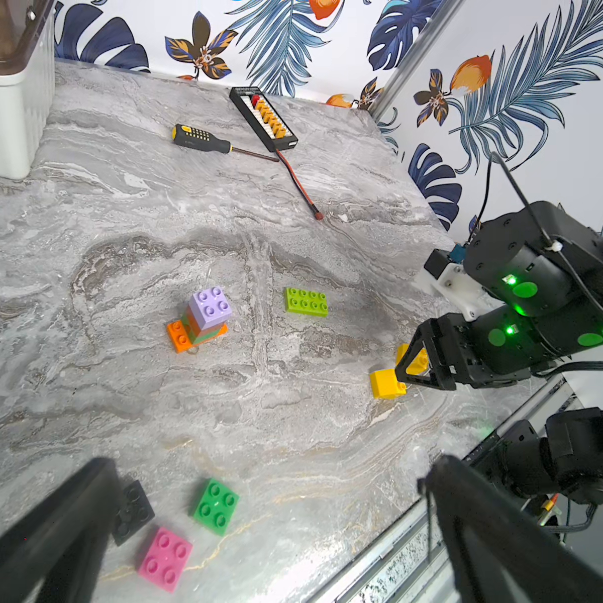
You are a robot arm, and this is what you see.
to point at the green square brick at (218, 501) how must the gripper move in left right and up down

The planar move that aligns the end effector with the green square brick at (218, 501) is 2 inches left and 8 inches down.

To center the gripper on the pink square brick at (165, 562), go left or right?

To line up with the pink square brick at (165, 562), the gripper must shift left.

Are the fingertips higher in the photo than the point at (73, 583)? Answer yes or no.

Yes.

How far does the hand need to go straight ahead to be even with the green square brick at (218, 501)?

The along-axis distance from the fingertips to the green square brick at (218, 501) works out to 5 inches.

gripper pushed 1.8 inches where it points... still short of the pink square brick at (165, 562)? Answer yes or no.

yes

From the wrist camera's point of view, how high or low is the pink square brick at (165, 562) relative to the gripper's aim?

The up/down move of the end effector in its own frame that lines it up with the pink square brick at (165, 562) is 9 inches down.

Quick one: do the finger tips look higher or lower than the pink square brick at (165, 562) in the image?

In the image, the finger tips appear higher than the pink square brick at (165, 562).

